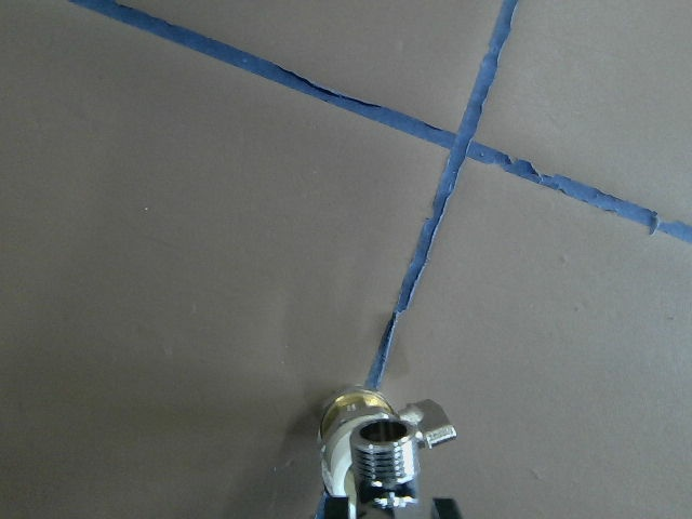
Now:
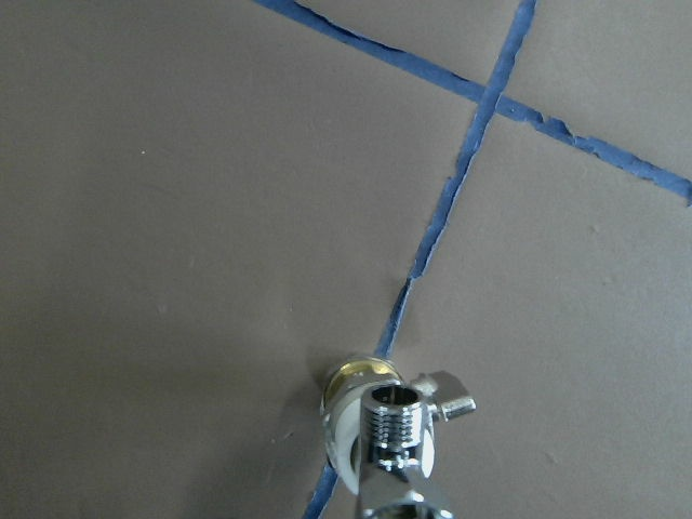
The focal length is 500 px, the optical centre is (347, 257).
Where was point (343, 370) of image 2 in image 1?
[337, 402]
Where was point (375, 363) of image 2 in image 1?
[366, 395]
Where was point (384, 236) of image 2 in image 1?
[370, 274]
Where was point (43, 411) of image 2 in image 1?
[63, 451]
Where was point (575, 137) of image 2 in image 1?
[541, 176]
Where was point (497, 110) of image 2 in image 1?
[468, 155]
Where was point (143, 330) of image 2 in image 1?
[152, 371]
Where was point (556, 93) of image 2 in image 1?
[521, 136]
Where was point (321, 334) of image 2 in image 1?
[316, 368]
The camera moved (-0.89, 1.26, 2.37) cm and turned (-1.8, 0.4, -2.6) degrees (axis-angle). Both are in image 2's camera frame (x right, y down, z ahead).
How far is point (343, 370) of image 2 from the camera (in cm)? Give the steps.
In image 1: (337, 402)
Lens distortion: small
Corrected for the turn = (337, 402) rotated by (1.8, -0.4, 2.6) degrees = (327, 384)
Disparity in x = 327 - 343 = -16 px
Pixels from centre = 327 - 347 = -20 px
Depth = (focal length * move right - pixels from centre * move ahead) / disparity = (500 * (-0.89) - (-20) * 2.37) / (-16) = (-445 - (-47.4)) / (-16) = -397.6 / (-16) = 24.9 cm
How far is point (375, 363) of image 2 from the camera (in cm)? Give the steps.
In image 1: (366, 395)
Lens distortion: small
Corrected for the turn = (366, 395) rotated by (1.8, -0.4, 2.6) degrees = (356, 379)
Disparity in x = 356 - 375 = -19 px
Pixels from centre = 356 - 347 = 9 px
Depth = (focal length * move right - pixels from centre * move ahead) / disparity = (500 * (-0.89) - 9 * 2.37) / (-19) = (-445 - 21.33) / (-19) = -466.33 / (-19) = 24.5 cm
